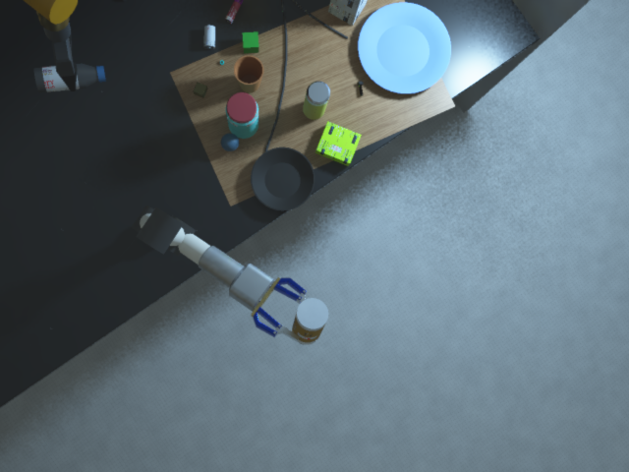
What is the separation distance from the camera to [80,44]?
4.998 ft

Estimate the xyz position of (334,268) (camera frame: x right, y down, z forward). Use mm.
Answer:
(67, 110, 2159)

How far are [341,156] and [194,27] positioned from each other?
47.6cm

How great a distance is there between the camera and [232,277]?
1172 millimetres

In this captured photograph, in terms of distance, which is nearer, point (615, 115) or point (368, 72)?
point (368, 72)

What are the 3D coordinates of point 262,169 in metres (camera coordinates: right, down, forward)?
(-0.122, -0.157, 1.521)

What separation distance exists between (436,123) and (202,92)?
0.993 metres

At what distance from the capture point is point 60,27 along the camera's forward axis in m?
1.028

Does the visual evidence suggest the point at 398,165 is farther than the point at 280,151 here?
Yes

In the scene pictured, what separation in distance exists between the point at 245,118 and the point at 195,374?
1020 mm

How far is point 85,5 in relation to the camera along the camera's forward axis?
1533mm

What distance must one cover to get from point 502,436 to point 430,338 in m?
0.395

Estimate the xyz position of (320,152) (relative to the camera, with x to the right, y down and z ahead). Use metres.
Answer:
(0.015, -0.195, 1.521)

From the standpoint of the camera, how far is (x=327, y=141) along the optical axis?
1.518 metres

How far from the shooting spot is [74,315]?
146.6 cm

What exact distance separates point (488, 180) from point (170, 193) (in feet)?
3.878

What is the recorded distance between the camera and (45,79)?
3.960ft

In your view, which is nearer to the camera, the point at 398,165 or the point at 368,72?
the point at 368,72

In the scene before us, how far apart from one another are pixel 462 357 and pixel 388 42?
1.098 meters

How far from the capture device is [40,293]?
1.465m

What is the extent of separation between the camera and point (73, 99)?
1.510m
